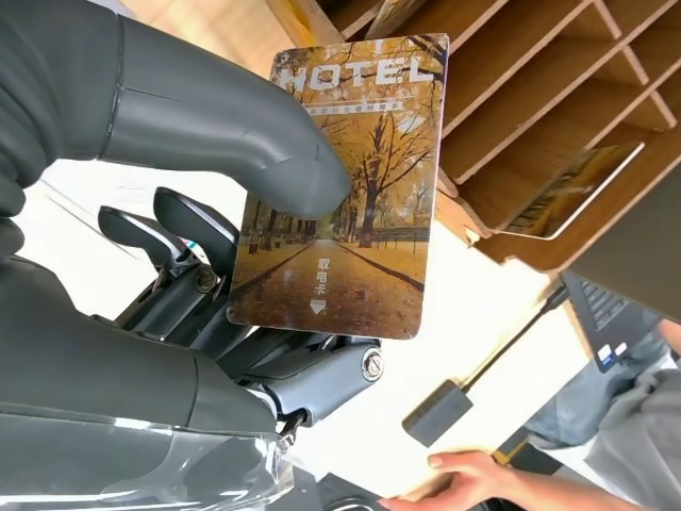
The surface at [536, 229] is it farther from camera than the surface at [484, 346]?
No
The surface at [117, 287] is it farther from camera than the surface at [658, 221]?
No
depth from camera for the surface at [614, 71]
Answer in a sentence.
From the viewpoint of this photo, the surface at [614, 71] is 0.213 m away.
camera to the surface at [472, 143] distance pls
Answer in a sentence.
As far as I can tell, the surface at [472, 143] is 0.206 m from the camera.
Depth estimate for the surface at [483, 178], please. Answer in a sentence.
The depth of the surface at [483, 178] is 0.231 m.
What is the true 3D distance from the surface at [472, 143] to the surface at [117, 287]? Answer in a sentence.
Measured in 3D, the distance from the surface at [472, 143] to the surface at [117, 287] is 0.215 m.
